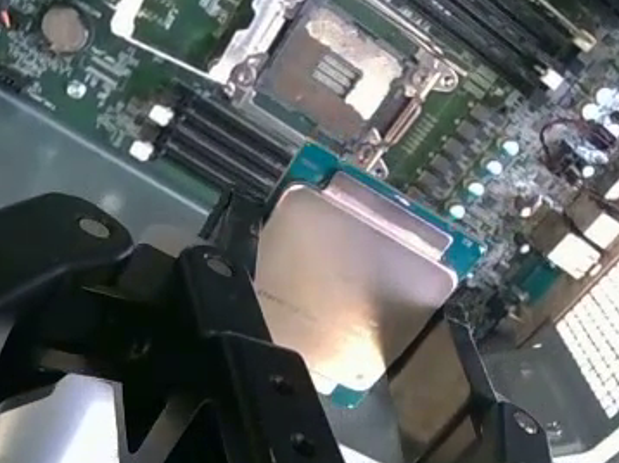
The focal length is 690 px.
Question: does pixel (x=237, y=90) exceed 6.5 inches in distance from the camera
Answer: Yes.

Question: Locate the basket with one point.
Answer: No basket in view, so I can't say.

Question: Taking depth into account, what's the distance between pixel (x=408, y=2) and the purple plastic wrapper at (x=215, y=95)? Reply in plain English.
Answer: I don't see any purple plastic wrapper in this image.

Question: Identify whichever of pixel (x=438, y=57) and the cpu at (x=346, y=292) lies farther from the camera. Reply in plain English.
Answer: In this photo, of pixel (x=438, y=57) and the cpu at (x=346, y=292), the more distant one is pixel (x=438, y=57).

